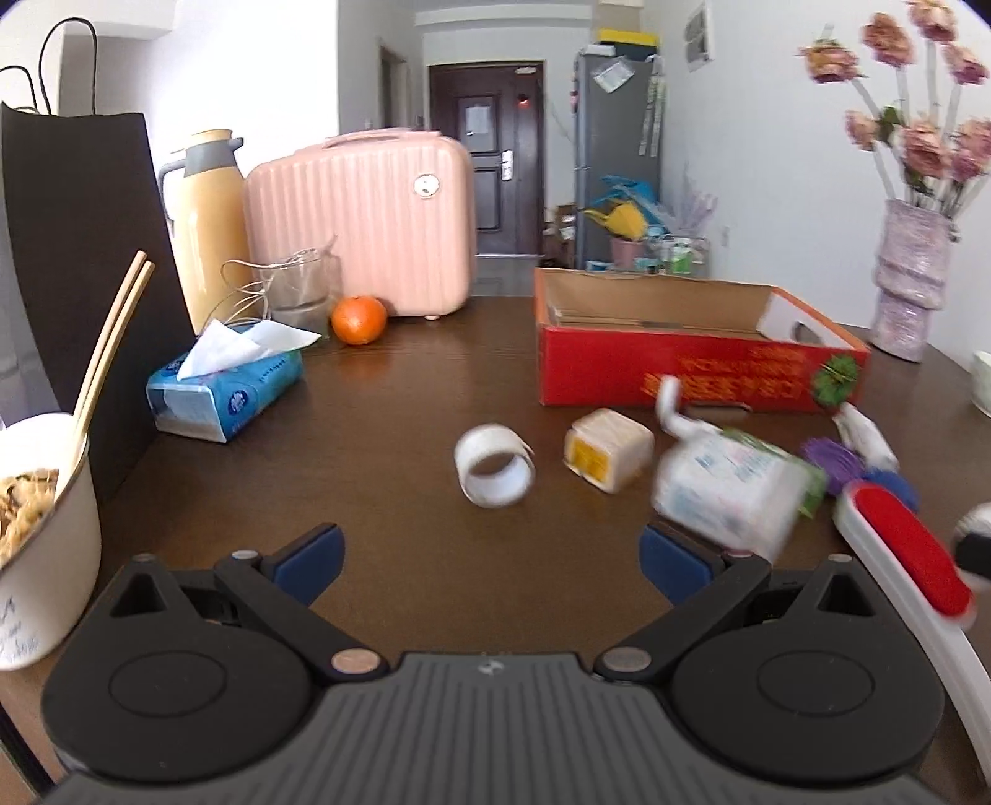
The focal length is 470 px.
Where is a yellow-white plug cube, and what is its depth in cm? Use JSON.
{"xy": [607, 448], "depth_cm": 28.2}
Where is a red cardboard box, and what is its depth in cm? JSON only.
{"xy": [755, 347], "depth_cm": 34.5}
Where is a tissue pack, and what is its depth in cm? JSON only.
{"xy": [211, 406], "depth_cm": 33.0}
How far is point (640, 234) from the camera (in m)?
2.422
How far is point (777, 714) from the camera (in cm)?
4.2
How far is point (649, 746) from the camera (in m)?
0.041
